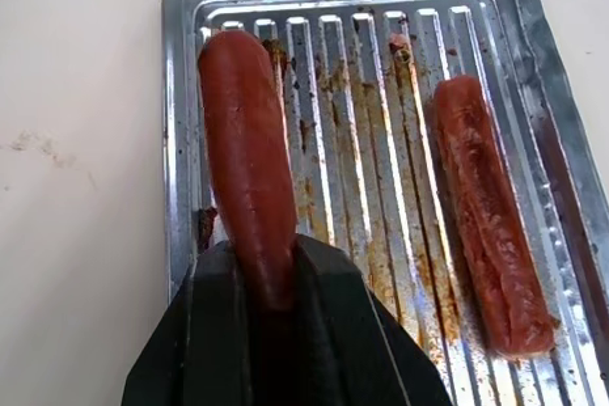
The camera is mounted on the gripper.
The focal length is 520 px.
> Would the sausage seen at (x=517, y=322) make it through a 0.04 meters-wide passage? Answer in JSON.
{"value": true}
